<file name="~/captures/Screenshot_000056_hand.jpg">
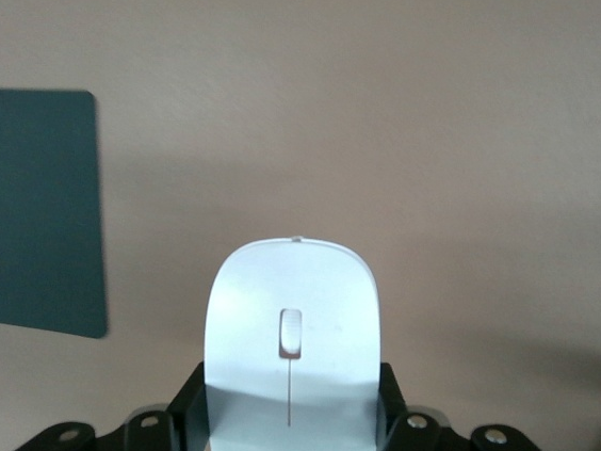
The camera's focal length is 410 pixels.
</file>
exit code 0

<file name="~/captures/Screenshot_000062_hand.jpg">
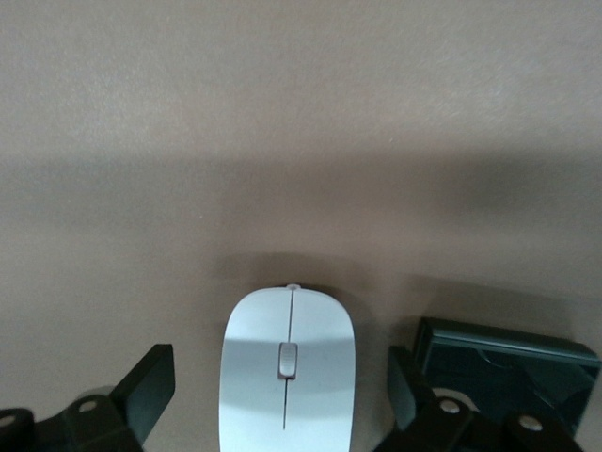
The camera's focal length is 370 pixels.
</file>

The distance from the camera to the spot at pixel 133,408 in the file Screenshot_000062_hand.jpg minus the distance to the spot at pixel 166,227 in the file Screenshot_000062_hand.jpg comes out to -0.043 metres.
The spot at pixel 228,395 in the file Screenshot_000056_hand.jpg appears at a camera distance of 0.132 metres.
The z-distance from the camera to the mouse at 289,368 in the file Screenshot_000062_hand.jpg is 0.146 metres.
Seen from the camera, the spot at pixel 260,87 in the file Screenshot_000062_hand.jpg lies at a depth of 0.144 metres.
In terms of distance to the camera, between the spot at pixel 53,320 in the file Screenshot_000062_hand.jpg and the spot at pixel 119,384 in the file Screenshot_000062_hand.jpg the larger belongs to the spot at pixel 53,320 in the file Screenshot_000062_hand.jpg.
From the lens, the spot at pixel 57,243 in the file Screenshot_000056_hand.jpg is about 0.361 metres away.
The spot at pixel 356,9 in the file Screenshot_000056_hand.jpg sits 0.276 metres from the camera.
